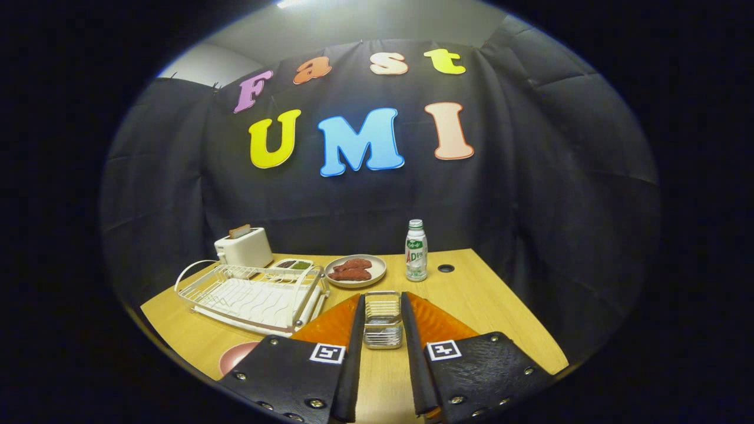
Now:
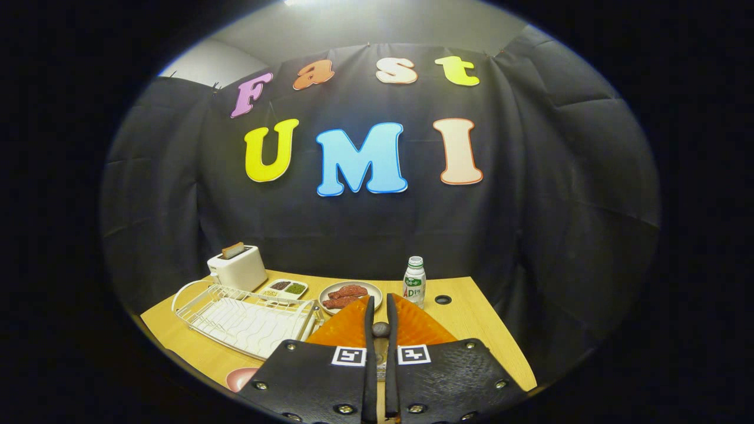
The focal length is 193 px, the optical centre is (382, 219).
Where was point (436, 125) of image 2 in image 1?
[427, 108]
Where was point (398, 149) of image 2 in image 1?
[394, 130]
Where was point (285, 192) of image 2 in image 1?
[289, 176]
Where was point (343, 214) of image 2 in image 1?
[345, 191]
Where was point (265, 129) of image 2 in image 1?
[268, 121]
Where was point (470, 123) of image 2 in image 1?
[458, 106]
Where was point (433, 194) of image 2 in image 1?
[428, 169]
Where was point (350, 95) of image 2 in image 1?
[347, 86]
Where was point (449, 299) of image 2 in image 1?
[452, 268]
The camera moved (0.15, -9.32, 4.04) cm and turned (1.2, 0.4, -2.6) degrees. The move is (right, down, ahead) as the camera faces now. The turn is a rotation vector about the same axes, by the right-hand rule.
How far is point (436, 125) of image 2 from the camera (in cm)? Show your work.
Same point in image 1: (427, 108)
Lens distortion: too large to triangulate
Depth by eye ≈ 62.7 cm
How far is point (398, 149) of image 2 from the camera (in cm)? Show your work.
Same point in image 1: (394, 130)
Lens distortion: too large to triangulate
Depth by eye ≈ 65.7 cm
